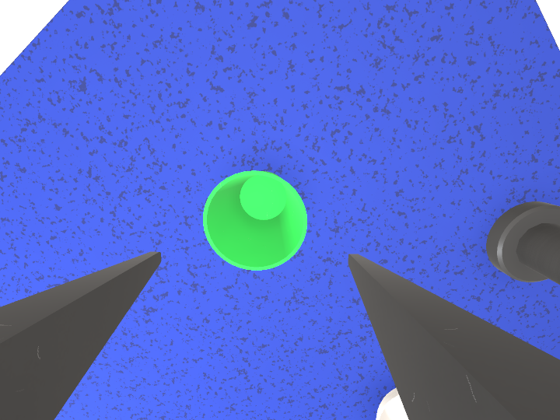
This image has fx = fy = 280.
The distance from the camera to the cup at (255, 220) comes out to 31 cm.
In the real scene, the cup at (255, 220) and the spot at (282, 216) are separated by 3 cm, point to point.
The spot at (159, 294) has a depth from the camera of 34 cm.
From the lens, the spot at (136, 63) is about 28 cm away.
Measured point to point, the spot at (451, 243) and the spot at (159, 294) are 35 cm apart.
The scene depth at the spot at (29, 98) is 29 cm.
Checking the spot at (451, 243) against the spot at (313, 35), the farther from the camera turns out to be the spot at (451, 243).
